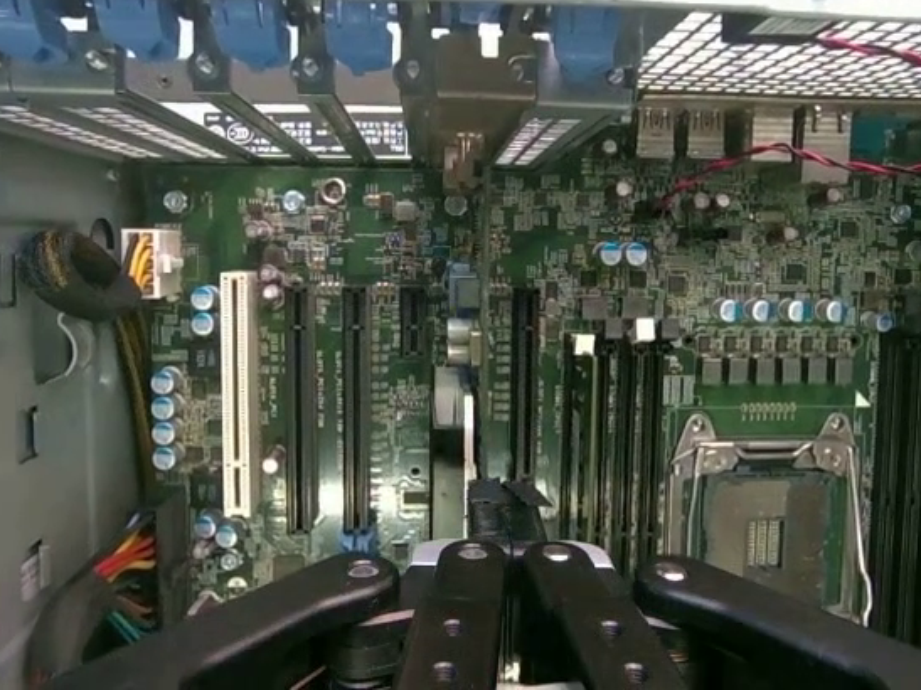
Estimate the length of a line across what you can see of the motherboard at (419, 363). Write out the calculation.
Actual size ≈ 27.5 cm
Endpoints: (153, 354), (881, 379)
Apparent size = √((881 − 153)² + (379 − 354)²) = 728 px
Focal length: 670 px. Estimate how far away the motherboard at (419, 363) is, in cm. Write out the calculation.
Distance = focal length × actual size / apparent size = 670 × 27.5 / 728 = 25.3 cm
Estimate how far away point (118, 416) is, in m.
0.23
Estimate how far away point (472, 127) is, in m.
0.16
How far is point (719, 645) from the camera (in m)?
0.09
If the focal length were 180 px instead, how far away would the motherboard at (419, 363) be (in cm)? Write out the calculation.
Distance = focal length × actual size / apparent size = 180 × 27.5 / 728 = 6.8 cm
